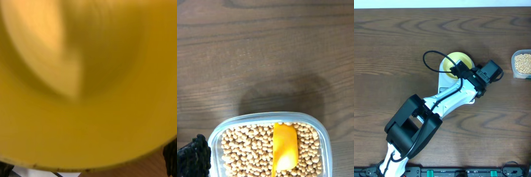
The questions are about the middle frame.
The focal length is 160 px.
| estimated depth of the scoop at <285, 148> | 20 cm |
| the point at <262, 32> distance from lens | 27 cm |
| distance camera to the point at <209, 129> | 30 cm |
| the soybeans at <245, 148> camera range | 22 cm |
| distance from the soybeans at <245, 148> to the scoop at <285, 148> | 6 cm |
